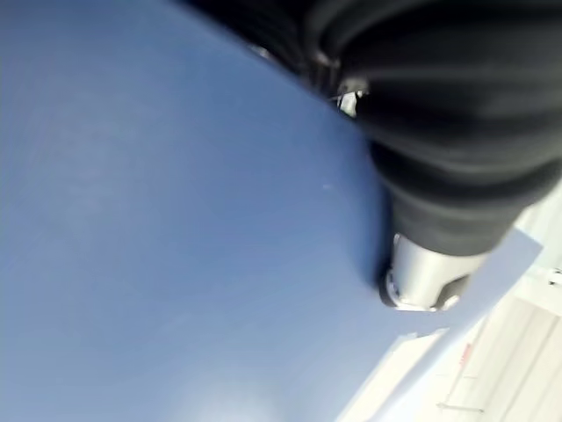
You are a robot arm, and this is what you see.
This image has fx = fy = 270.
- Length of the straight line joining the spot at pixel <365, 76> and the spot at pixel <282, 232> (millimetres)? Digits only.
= 44
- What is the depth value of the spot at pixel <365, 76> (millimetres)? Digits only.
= 62
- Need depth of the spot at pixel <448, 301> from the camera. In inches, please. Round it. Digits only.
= 4
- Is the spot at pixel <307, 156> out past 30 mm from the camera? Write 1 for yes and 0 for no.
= 1
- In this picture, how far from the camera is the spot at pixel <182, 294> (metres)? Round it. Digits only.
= 0.07
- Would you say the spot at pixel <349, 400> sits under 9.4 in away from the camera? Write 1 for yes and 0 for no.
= 1
